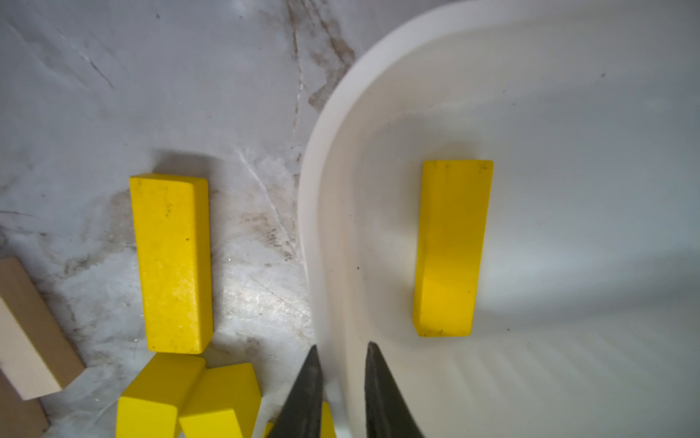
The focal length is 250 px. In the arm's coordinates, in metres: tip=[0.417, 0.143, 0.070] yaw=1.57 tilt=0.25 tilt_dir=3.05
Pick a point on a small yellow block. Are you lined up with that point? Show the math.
Small yellow block: at (455, 190)
Going straight down, the gripper lands at: (346, 357)
Offset right in the image ≈ 0.052 m
Offset up in the image ≈ 0.057 m
Image right, in the arm's axes = (cos(yaw), sin(yaw)) = (cos(1.57), sin(1.57)) = (0.001, 1.000)
Image up, in the arm's axes = (-sin(yaw), cos(yaw)) = (-1.000, 0.001)
Move = offset right × image right + offset up × image up = 0.052 × (0.001, 1.000) + 0.057 × (-1.000, 0.001) = (-0.057, 0.052) m
Goal = tip + move = (0.417, 0.143) + (-0.057, 0.052) = (0.360, 0.195) m
Length of the move = √((-0.057)² + 0.052²) = 0.077 m
Lined up (within 0.02 m)? 0.077 ≥ 0.02, so no
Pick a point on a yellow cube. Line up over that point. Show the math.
Yellow cube: at (151, 402)
Going straight down, the gripper lands at: (346, 357)
Offset right in the image ≈ -0.098 m
Offset up in the image ≈ -0.042 m
Image right, in the arm's axes = (cos(yaw), sin(yaw)) = (cos(1.57), sin(1.57)) = (0.001, 1.000)
Image up, in the arm's axes = (-sin(yaw), cos(yaw)) = (-1.000, 0.001)
Move = offset right × image right + offset up × image up = -0.098 × (0.001, 1.000) + (-0.042) × (-1.000, 0.001) = (0.042, -0.098) m
Goal = tip + move = (0.417, 0.143) + (0.042, -0.098) = (0.459, 0.045) m
Length of the move = √(0.042² + (-0.098)²) = 0.107 m
Lined up before moving (within 0.02 m)? 0.107 ≥ 0.02, so no
